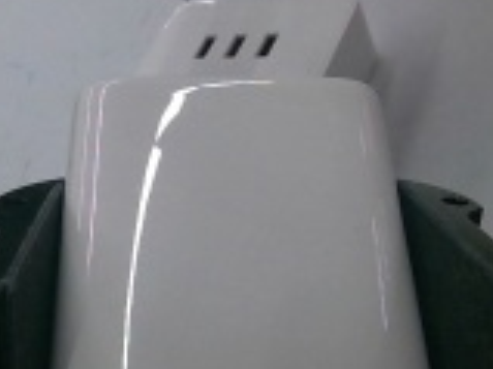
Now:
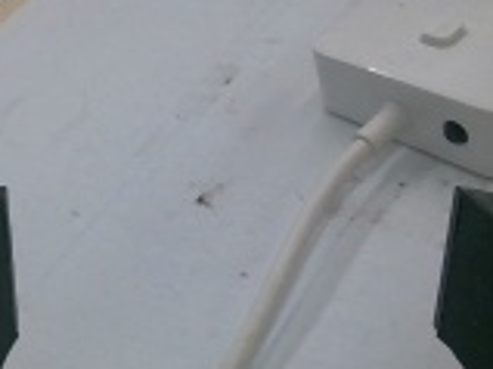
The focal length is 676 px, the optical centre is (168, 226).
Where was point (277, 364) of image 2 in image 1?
out of view
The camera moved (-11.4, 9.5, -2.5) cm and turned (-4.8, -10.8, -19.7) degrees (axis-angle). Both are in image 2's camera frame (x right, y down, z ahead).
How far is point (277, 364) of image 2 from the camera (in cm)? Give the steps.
Same point in image 1: out of view, so can't triangulate
Estimated depth ≈ 20.4 cm
